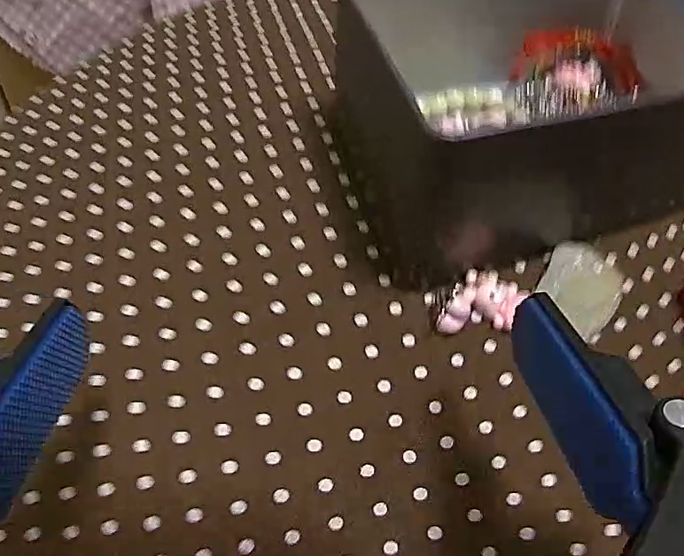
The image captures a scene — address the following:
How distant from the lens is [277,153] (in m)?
0.211

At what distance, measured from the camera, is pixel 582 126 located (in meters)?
0.132

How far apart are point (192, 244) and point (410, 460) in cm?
10.3

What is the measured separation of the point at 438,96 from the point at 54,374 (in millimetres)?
188

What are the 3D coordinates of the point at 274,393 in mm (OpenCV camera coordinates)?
(-19, 34, 156)

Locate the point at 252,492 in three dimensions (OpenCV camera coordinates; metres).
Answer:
(-0.023, 0.059, 0.139)

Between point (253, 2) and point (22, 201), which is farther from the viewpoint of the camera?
point (253, 2)

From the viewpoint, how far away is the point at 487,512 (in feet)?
0.450

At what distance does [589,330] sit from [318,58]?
0.176 metres

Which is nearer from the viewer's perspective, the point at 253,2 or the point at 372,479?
the point at 372,479

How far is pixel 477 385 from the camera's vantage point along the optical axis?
0.523 feet

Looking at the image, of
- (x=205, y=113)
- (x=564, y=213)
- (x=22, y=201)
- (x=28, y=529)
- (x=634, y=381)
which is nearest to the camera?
(x=634, y=381)

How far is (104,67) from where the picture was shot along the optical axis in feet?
0.787

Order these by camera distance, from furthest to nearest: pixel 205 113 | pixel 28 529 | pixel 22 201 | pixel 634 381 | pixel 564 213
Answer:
pixel 205 113 > pixel 22 201 > pixel 564 213 > pixel 28 529 > pixel 634 381

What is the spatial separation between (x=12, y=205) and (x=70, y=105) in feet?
0.206

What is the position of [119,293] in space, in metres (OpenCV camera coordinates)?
(-0.073, 0.008, 0.171)

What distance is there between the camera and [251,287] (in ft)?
0.577

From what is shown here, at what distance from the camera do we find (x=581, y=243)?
0.617 ft

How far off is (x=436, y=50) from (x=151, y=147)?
0.125 m

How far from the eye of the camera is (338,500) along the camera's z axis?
139 millimetres

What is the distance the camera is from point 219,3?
27.8 cm

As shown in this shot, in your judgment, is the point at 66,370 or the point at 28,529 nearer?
the point at 66,370

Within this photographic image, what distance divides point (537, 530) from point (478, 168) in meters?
0.101
